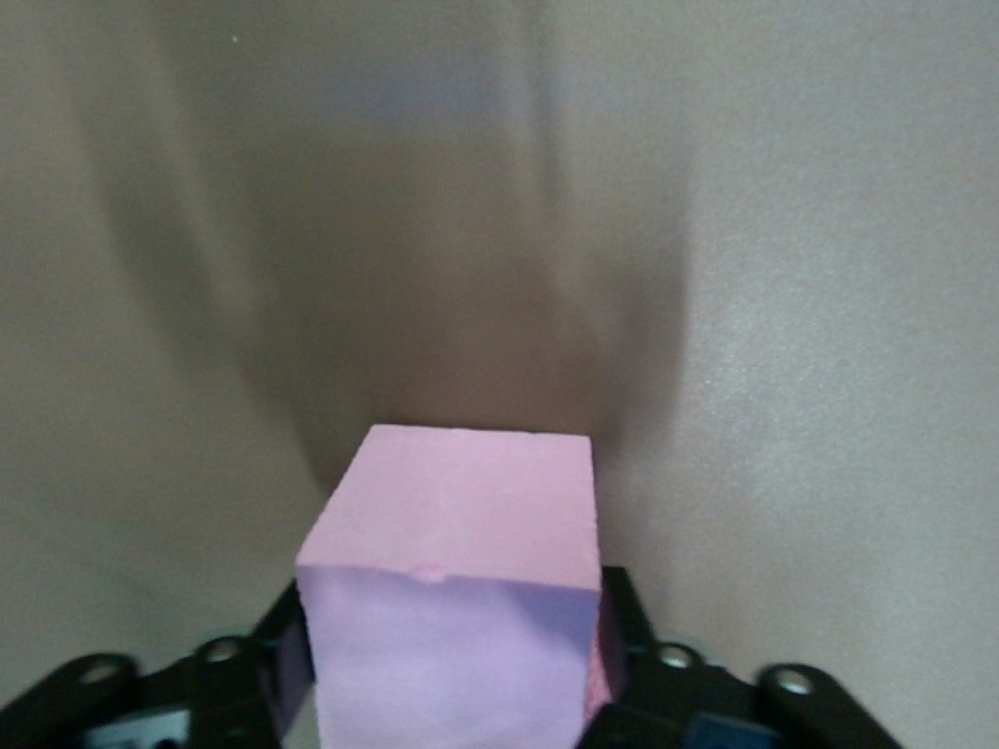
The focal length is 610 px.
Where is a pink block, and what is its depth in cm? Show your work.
Pixel: (448, 560)
Opposite edges: (300, 587), (598, 587)
Size in the image = 598 - 300 = 298 px
Actual size ≈ 6.1 cm
Depth = focal length × actual size / size in the image = 610 × 6.1 / 298 = 12.5 cm
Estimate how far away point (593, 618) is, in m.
0.12
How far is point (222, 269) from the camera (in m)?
0.16
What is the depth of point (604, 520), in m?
0.17
